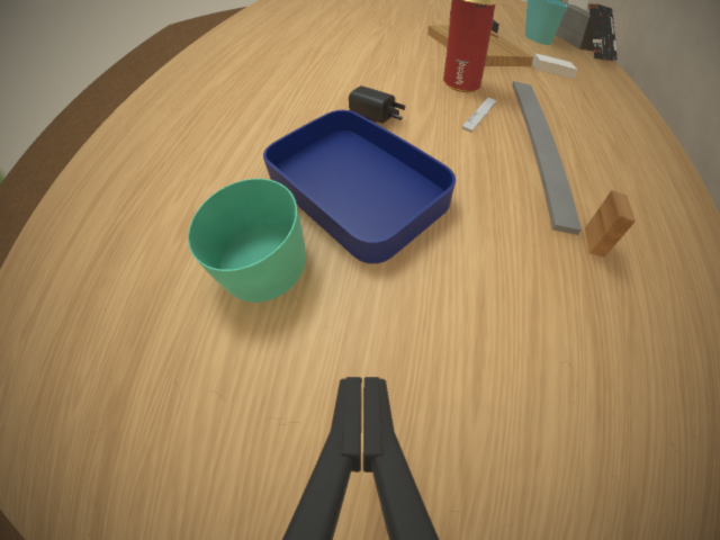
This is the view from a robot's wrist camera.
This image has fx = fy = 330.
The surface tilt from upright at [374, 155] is 90 degrees.
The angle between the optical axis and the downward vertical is 31 degrees.
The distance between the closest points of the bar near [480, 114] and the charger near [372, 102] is 67 mm.
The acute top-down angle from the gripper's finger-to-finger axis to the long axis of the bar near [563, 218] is 80 degrees.
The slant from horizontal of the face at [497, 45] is 0 degrees.
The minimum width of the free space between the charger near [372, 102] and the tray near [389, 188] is 27 mm.
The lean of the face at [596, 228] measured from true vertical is 0 degrees.
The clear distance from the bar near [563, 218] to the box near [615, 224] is 9 mm.
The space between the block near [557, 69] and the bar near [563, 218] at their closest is 98 mm.
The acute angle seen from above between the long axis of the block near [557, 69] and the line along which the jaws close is 3 degrees.
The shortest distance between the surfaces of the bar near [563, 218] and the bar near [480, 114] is 35 mm.
